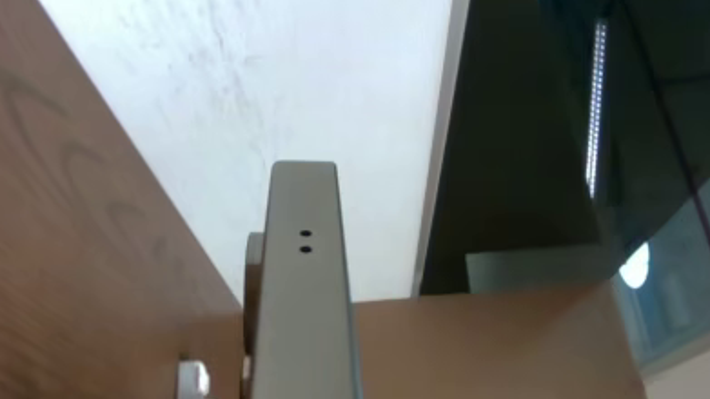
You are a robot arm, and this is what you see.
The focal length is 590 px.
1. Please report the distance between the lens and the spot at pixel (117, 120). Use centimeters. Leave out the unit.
64.1
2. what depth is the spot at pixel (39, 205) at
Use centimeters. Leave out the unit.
45.9
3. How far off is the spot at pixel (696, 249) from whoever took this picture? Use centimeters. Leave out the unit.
300.8
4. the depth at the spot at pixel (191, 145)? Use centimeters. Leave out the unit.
69.1
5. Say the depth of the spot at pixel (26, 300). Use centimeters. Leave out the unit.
42.3
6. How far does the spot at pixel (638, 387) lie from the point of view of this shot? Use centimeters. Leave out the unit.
111.4
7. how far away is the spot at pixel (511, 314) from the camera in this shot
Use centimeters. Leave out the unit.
119.7
